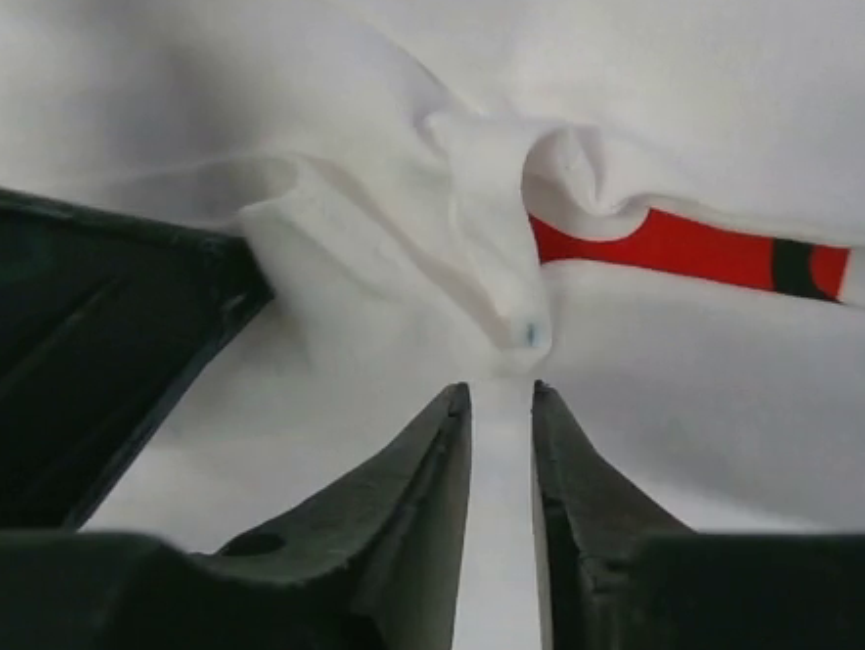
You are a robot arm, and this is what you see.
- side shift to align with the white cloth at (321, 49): Left: 3.7 centimeters.
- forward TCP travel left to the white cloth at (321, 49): 6.1 centimeters.
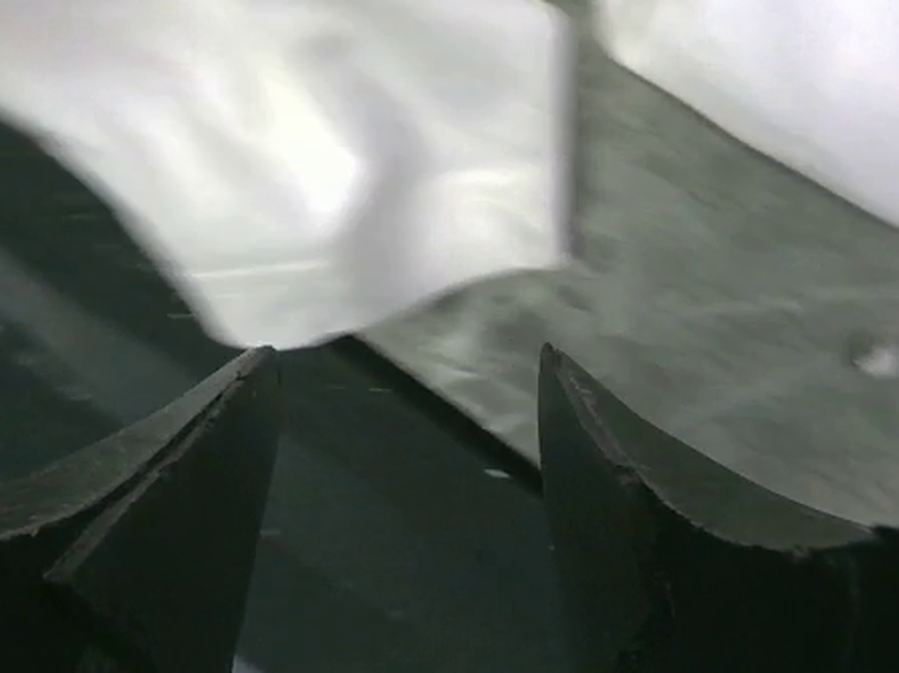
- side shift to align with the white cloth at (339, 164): Left: 1.3 centimeters.
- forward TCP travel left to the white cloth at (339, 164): 3.3 centimeters.
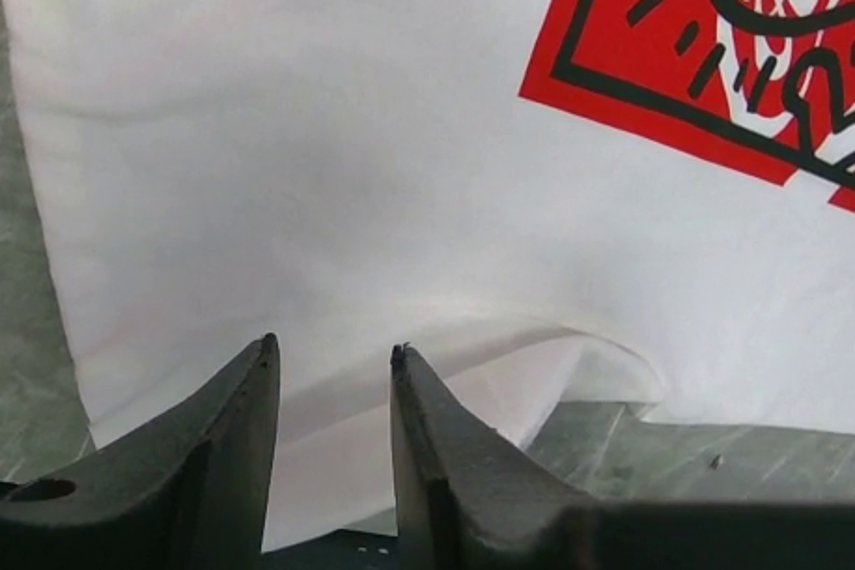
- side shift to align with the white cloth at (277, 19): Left: 2.0 centimeters.
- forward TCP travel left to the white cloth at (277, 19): 10.7 centimeters.
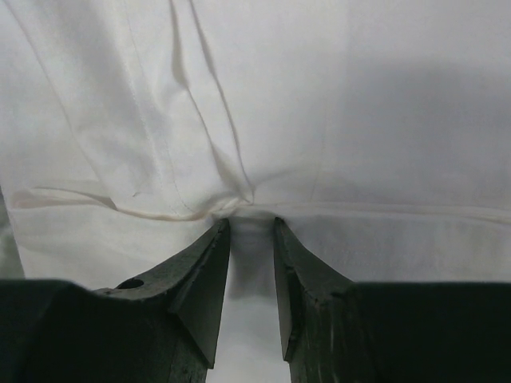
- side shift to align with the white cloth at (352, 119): Right: 4.4 centimeters.
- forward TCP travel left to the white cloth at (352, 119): 2.7 centimeters.
